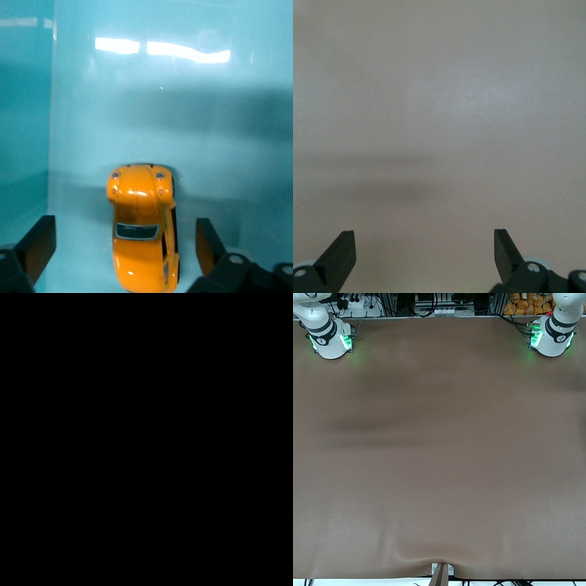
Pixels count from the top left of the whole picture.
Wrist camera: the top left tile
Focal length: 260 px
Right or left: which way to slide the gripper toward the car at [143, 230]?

right

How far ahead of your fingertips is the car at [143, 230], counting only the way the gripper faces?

approx. 0.8cm

